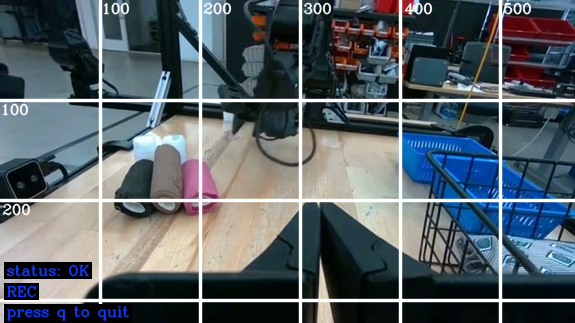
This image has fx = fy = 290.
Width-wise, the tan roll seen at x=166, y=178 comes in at 36 millimetres.
